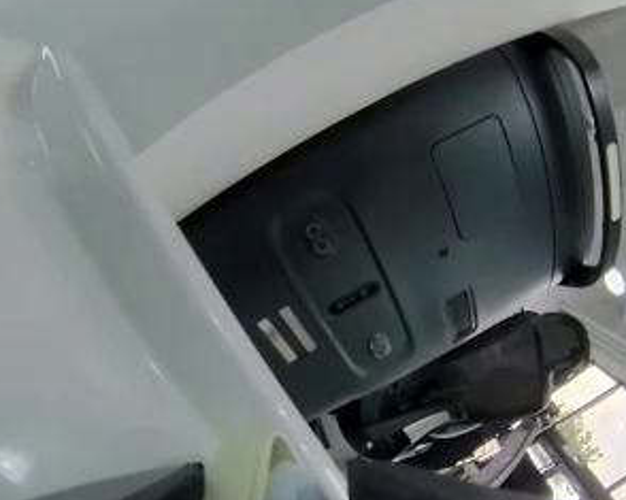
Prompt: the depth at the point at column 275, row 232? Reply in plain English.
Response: It's about 44.4 cm away.

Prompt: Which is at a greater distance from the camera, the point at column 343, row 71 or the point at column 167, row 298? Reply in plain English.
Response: The point at column 343, row 71, I'd say.

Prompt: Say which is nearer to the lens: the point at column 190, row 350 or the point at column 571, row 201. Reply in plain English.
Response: I'd say the point at column 190, row 350.

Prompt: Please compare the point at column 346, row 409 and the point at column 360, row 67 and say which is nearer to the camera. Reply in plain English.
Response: Going with the point at column 360, row 67.

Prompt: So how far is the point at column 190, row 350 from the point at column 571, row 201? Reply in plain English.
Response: approx 63.5 cm

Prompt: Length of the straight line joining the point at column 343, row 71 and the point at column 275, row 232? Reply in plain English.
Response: roughly 26.9 cm

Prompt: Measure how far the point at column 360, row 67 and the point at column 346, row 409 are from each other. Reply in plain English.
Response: About 99.3 cm.

